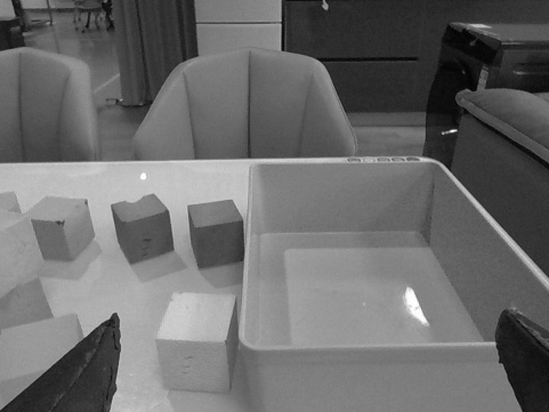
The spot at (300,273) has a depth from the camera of 553 mm.
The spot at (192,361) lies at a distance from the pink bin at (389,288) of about 255 mm.
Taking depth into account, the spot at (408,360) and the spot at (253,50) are 921 mm apart.
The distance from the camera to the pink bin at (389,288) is 527 mm.
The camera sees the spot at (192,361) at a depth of 376 mm.
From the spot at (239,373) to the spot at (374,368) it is 148 mm.
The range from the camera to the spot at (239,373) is 414 mm.
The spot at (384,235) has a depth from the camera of 625 mm.
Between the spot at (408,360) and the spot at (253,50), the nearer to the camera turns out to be the spot at (408,360).
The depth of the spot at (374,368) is 315 mm.
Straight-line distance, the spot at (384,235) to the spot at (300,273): 144 mm.
